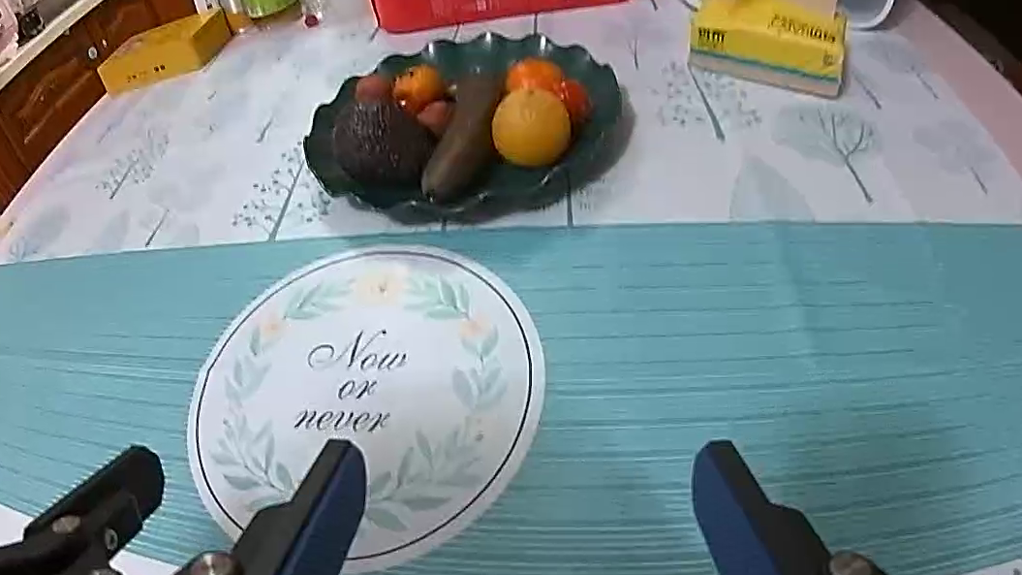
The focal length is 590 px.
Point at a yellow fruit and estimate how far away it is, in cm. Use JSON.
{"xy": [534, 117], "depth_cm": 36.4}
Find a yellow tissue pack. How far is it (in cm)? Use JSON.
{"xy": [770, 21], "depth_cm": 42.7}
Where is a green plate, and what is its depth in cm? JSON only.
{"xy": [507, 188], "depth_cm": 37.9}
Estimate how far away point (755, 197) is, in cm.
36.6
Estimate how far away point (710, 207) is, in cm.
36.4
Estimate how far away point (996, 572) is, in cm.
18.9
